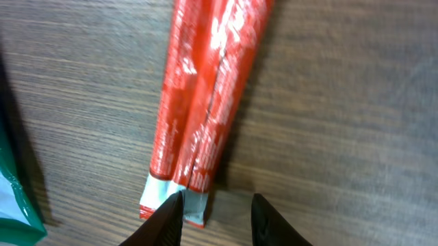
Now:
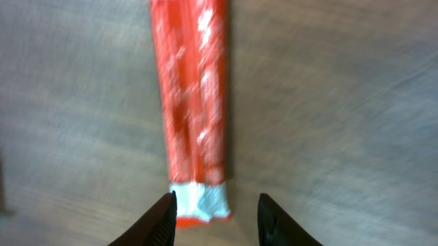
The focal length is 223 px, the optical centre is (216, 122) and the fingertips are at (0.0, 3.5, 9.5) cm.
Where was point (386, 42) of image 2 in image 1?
out of view
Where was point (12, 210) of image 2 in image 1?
[58, 222]
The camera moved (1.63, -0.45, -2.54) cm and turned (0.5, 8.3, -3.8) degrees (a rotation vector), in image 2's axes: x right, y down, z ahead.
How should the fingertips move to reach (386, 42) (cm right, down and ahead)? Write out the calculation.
Match in image 1: out of view, so can't triangulate
Depth by eye ≈ 8.5 cm
Right of the camera = (x - centre x) * depth / focal length = (386 - 216) * 8.5 / 223 = 6.5 cm
Down from the camera = (y - centre y) * depth / focal length = (42 - 122) * 8.5 / 223 = -3.0 cm
Offset = (right, down, depth) - fingertips = (6.5, -3.0, 8.5) - (0.0, 3.5, 9.5) = (6.5, -6.5, -1.0) cm
Between the fingers? no
